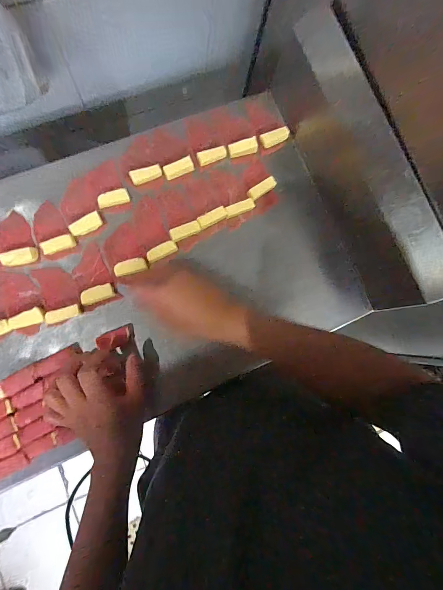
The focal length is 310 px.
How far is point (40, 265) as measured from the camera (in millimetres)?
475

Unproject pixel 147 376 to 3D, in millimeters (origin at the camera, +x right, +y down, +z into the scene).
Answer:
(-111, 122, 468)

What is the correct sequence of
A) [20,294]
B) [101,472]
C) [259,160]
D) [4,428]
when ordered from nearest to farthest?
1. [101,472]
2. [4,428]
3. [20,294]
4. [259,160]

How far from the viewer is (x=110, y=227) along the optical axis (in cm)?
49.7

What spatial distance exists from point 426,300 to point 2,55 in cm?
65.8

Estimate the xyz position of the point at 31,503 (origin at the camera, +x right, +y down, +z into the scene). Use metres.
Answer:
(-0.819, 0.899, 1.357)

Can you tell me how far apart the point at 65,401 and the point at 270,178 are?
1.428 ft

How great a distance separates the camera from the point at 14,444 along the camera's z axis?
0.422 m

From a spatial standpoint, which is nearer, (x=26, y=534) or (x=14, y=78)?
(x=14, y=78)

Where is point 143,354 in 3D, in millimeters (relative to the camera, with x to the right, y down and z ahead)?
(-119, 91, 479)

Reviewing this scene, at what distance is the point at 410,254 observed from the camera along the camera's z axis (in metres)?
0.417

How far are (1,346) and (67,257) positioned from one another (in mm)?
159

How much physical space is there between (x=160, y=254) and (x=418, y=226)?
14.26 inches

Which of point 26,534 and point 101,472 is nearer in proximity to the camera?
point 101,472

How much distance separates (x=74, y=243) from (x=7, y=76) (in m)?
0.252

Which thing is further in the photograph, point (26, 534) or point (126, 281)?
point (26, 534)

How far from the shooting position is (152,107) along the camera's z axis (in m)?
0.902

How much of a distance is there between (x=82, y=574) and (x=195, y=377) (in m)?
0.239

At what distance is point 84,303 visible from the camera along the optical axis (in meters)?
0.472

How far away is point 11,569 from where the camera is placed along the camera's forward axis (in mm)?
1268

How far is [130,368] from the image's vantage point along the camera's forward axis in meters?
0.416

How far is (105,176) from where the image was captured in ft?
1.654

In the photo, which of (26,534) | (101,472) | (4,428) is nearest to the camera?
(101,472)
